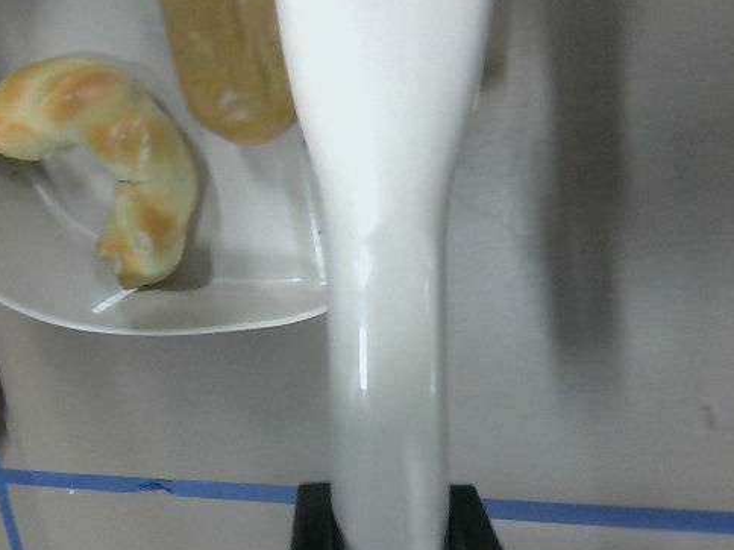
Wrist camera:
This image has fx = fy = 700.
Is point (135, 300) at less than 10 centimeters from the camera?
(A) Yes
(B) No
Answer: B
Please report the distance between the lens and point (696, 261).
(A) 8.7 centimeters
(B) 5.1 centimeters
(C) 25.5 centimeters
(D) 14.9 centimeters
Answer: C
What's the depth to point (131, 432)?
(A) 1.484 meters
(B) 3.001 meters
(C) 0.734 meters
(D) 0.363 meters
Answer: D
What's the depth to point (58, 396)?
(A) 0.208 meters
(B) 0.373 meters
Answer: B
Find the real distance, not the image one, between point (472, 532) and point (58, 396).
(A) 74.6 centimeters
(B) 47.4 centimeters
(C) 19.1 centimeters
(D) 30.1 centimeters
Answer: D
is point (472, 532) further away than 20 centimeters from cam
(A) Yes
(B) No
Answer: B
